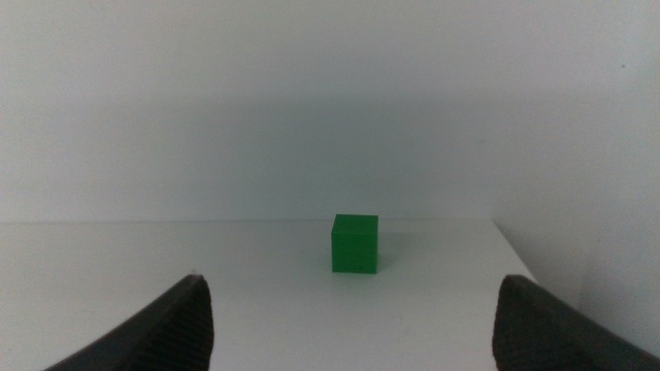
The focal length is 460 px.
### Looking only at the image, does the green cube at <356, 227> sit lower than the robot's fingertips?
no

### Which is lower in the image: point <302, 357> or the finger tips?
point <302, 357>

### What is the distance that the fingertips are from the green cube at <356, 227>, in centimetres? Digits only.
42.1

